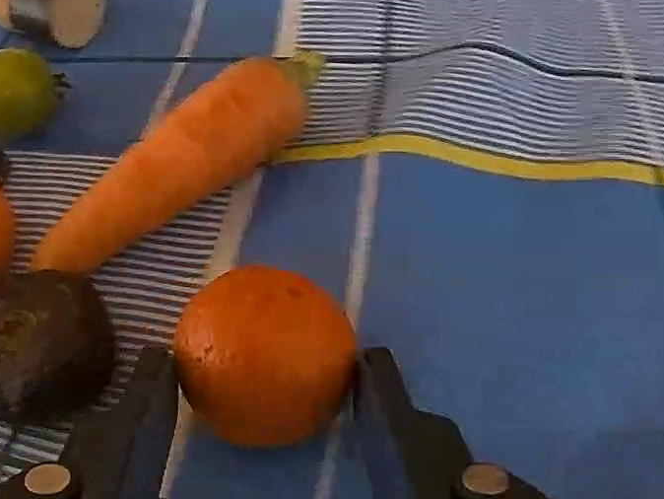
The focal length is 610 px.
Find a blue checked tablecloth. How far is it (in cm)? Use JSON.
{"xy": [623, 263], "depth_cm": 14.3}
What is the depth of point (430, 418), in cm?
9.4
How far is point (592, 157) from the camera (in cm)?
16.6
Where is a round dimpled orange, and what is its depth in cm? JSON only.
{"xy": [265, 354], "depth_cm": 10.9}
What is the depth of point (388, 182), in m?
0.172
